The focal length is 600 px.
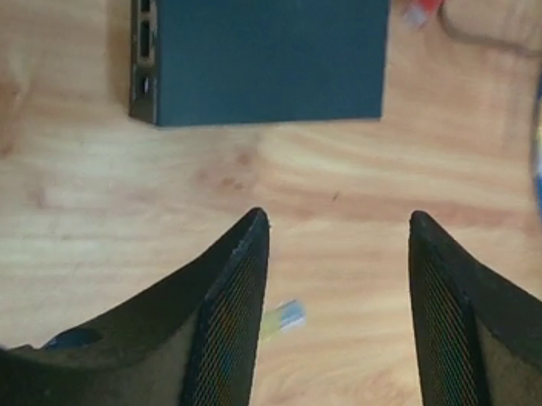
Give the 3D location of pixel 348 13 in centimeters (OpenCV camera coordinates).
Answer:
(3.0, -7.3, 22.5)

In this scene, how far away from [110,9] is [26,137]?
49mm

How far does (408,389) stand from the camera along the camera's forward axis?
0.341 metres

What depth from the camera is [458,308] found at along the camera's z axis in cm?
8.8

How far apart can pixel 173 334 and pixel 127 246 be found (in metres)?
0.153

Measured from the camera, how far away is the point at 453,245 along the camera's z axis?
0.119m

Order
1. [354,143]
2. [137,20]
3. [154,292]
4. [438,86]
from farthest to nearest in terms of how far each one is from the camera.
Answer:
[438,86] → [354,143] → [137,20] → [154,292]

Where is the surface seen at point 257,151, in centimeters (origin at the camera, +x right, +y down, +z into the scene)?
(-0.5, -2.1, 24.8)

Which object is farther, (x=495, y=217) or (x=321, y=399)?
(x=495, y=217)

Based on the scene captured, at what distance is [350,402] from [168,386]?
265 mm

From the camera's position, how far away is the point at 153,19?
0.188m

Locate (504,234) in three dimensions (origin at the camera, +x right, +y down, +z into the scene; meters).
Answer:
(0.145, 0.020, 0.362)

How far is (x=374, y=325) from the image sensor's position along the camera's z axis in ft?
1.025

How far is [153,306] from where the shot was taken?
0.091 m

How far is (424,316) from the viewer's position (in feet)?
0.388

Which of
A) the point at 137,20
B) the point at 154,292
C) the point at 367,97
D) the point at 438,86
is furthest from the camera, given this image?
the point at 438,86

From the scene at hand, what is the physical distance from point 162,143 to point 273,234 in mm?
66

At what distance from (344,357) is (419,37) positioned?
0.163 meters

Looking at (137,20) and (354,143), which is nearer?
(137,20)

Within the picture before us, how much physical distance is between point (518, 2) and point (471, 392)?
11.94 inches

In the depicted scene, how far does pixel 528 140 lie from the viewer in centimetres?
35.7

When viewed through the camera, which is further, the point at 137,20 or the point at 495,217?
the point at 495,217

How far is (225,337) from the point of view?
9.8cm
